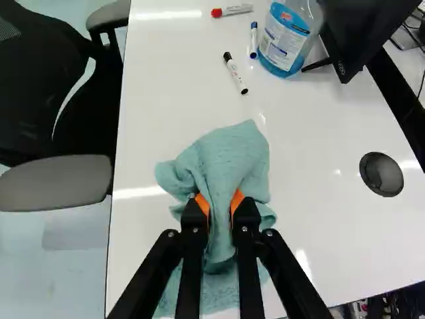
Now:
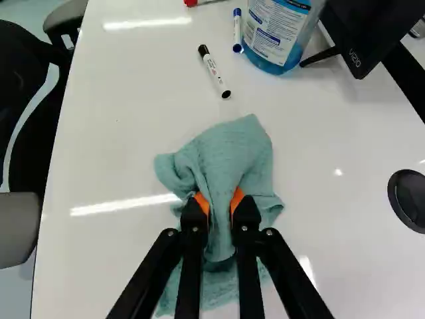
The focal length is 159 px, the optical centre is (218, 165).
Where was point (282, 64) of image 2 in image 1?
[288, 70]
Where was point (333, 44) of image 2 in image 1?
[327, 56]
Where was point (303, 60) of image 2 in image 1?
[304, 66]
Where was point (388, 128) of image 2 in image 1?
[365, 122]
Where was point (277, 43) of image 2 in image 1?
[285, 55]
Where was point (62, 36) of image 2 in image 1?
[101, 34]
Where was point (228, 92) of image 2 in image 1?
[246, 90]
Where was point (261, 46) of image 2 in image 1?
[272, 56]
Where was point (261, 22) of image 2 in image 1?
[273, 39]
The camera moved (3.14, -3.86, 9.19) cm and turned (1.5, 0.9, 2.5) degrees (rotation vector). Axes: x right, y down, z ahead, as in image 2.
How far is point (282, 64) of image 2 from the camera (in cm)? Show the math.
Same point in image 1: (288, 70)
Lens distortion: small
Corrected for the turn = (288, 70) rotated by (-1.5, -0.9, -2.5) degrees = (280, 73)
Disparity in y = 73 - 64 = 9 px, too small to triangulate
Depth: about 26.2 cm
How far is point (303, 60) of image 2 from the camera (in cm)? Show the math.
Same point in image 1: (304, 66)
Lens distortion: small
Corrected for the turn = (304, 66) rotated by (-1.5, -0.9, -2.5) degrees = (295, 69)
Disparity in y = 69 - 60 = 9 px, too small to triangulate
Depth: about 30.4 cm
